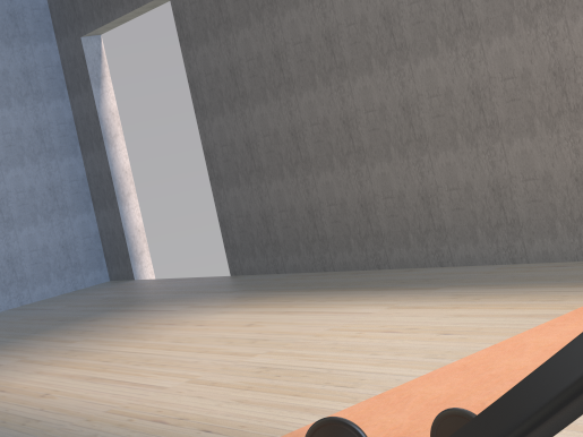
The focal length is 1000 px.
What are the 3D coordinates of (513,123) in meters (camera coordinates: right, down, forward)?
(1.08, -0.46, 4.93)

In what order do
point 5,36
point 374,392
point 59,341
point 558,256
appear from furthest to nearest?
point 5,36 > point 59,341 > point 558,256 > point 374,392

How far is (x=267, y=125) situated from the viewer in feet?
21.2

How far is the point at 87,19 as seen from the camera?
26.2 ft

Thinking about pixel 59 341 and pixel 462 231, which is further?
pixel 59 341

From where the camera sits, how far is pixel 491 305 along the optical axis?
4.23m

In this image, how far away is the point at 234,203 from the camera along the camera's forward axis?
6.93 m

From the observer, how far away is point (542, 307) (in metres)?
3.99

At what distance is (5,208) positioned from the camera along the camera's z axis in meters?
8.13

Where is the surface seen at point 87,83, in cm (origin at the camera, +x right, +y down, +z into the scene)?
(-169, -112, 822)

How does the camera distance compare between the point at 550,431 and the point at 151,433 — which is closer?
the point at 550,431

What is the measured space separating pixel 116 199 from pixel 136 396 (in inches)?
178

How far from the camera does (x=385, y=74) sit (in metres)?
5.53

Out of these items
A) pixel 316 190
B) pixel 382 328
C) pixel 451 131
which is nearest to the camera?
pixel 382 328

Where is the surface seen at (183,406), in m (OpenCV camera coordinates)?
(-0.38, 0.67, 3.58)

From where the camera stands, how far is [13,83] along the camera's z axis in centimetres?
824

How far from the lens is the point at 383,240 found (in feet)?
19.2

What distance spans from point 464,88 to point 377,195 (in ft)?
3.06

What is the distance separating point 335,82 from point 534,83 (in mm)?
1403

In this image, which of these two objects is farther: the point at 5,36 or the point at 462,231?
the point at 5,36

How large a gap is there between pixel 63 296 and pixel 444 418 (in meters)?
6.31

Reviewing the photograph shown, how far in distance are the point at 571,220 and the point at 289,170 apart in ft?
6.84

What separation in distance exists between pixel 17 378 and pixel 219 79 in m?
2.71
